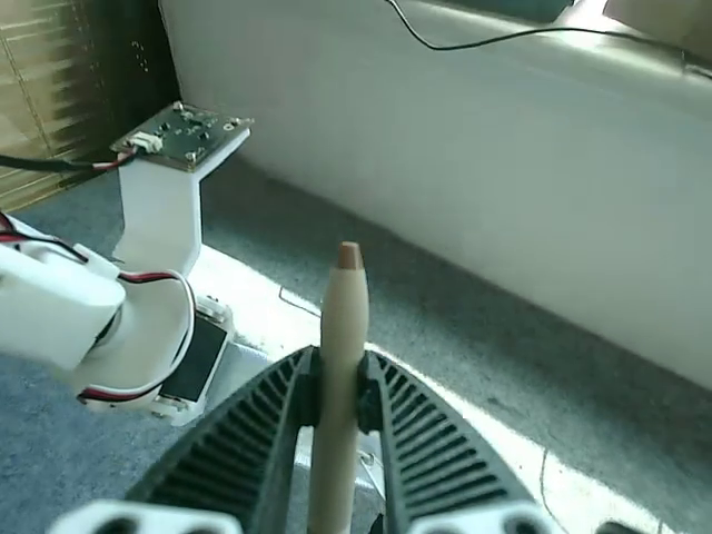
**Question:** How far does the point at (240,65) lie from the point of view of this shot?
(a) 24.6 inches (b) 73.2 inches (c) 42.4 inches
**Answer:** a

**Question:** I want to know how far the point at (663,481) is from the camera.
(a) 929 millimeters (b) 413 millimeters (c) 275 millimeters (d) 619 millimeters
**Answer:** b

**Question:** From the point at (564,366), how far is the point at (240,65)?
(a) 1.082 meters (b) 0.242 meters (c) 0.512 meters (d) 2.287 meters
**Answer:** c

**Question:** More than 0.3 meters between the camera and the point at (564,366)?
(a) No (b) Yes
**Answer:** b

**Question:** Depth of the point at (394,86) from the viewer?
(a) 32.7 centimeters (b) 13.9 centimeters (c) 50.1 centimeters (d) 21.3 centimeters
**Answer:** c

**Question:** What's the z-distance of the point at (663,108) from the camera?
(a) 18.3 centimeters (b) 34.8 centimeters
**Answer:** b

